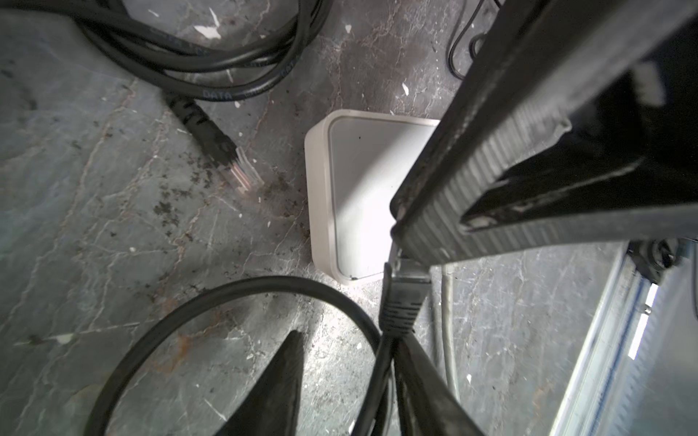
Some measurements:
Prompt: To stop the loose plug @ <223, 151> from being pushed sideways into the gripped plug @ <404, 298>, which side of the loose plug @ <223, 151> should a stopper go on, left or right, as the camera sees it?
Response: right

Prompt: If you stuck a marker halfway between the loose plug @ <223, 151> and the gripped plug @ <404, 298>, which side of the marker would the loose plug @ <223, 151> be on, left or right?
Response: left

